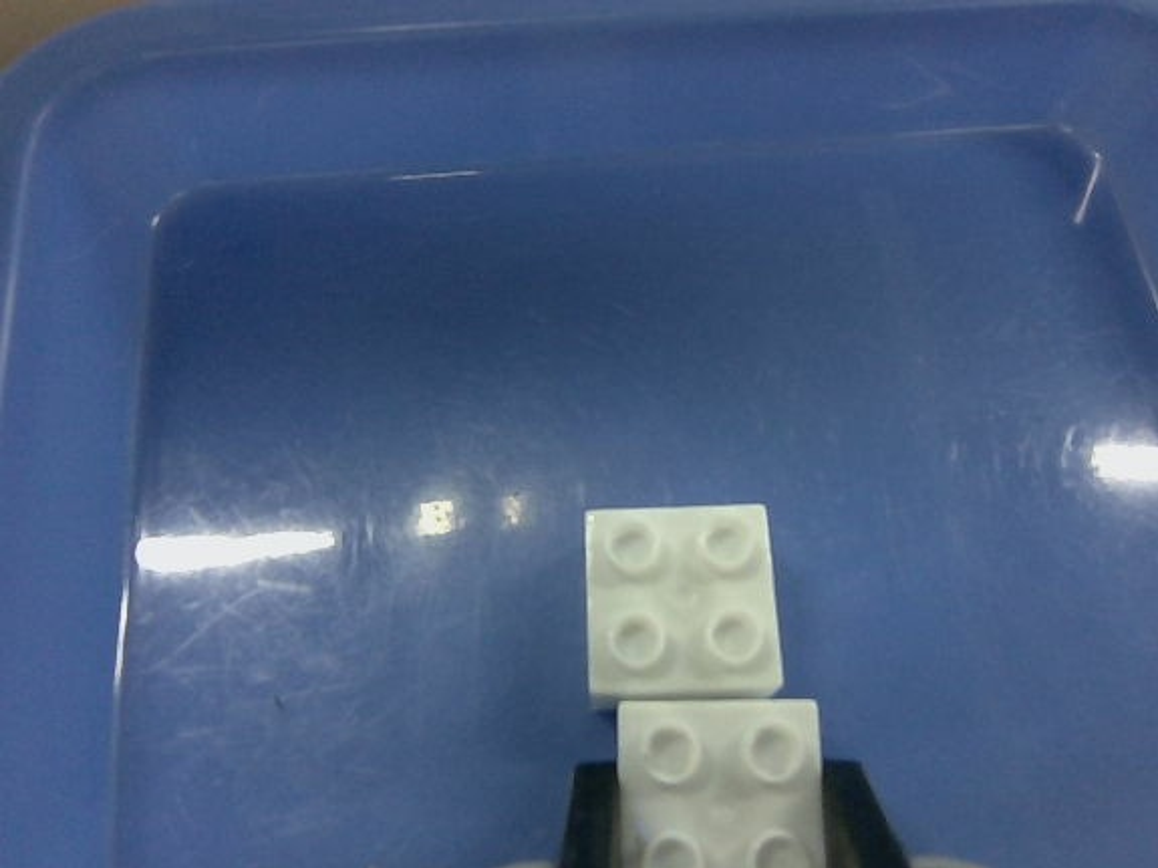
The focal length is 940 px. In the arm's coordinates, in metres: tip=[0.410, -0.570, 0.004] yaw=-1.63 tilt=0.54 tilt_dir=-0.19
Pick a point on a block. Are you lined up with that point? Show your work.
Block: at (717, 776)
Going straight down, the gripper lands at: (717, 820)
Offset right in the image ≈ -0.002 m
Offset up in the image ≈ 0.006 m
Image right, in the arm's axes = (cos(yaw), sin(yaw)) = (cos(-1.63), sin(-1.63)) = (-0.059, -0.998)
Image up, in the arm's axes = (-sin(yaw), cos(yaw)) = (0.998, -0.059)
Move = offset right × image right + offset up × image up = -0.002 × (-0.059, -0.998) + 0.006 × (0.998, -0.059) = (0.006, 0.002) m
Goal = tip + move = (0.410, -0.570) + (0.006, 0.002) = (0.416, -0.568) m
Distance to move = √(0.006² + 0.002²) = 0.006 m
Lined up (within 0.02 m)? 0.006 < 0.02, so yes
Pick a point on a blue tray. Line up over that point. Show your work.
Blue tray: at (387, 286)
Going straight down, the gripper lands at: (717, 820)
Offset right in the image ≈ -0.066 m
Offset up in the image ≈ 0.108 m
Image right, in the arm's axes = (cos(yaw), sin(yaw)) = (cos(-1.63), sin(-1.63)) = (-0.059, -0.998)
Image up, in the arm's axes = (-sin(yaw), cos(yaw)) = (0.998, -0.059)
Move = offset right × image right + offset up × image up = -0.066 × (-0.059, -0.998) + 0.108 × (0.998, -0.059) = (0.112, 0.059) m
Goal = tip + move = (0.410, -0.570) + (0.112, 0.059) = (0.522, -0.511) m
Distance to move = √(0.112² + 0.059²) = 0.127 m
Lined up before the move (within 0.02 m)? 0.127 ≥ 0.02, so no
